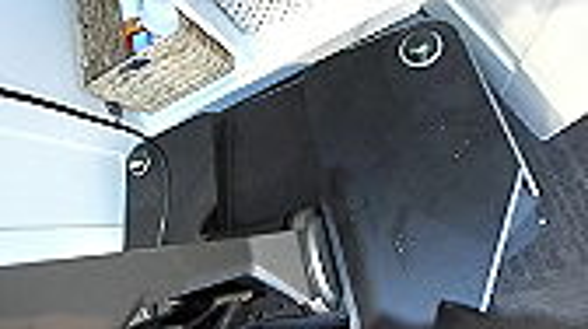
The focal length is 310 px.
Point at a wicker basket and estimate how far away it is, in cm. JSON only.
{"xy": [145, 82], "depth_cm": 74.2}
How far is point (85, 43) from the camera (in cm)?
77.7
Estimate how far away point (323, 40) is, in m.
0.724
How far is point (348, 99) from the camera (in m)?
0.464
